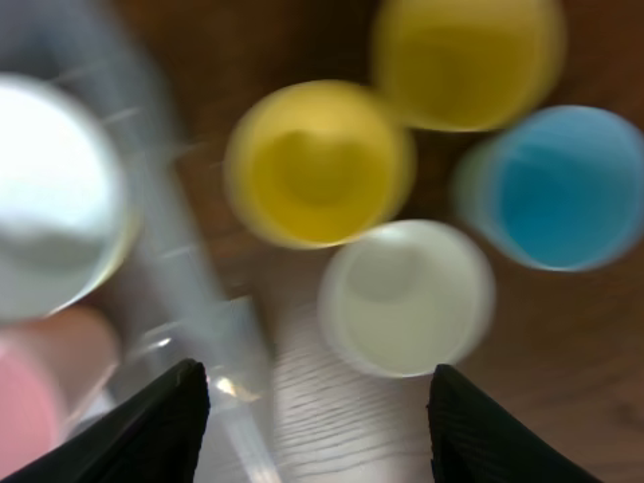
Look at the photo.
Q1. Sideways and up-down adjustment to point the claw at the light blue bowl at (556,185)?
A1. 5.1 inches right, 0.0 inches up

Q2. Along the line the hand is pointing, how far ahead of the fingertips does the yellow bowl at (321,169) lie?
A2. 7.2 inches

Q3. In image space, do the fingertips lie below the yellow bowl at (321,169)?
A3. yes

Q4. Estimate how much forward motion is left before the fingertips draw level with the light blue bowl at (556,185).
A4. 6.0 inches

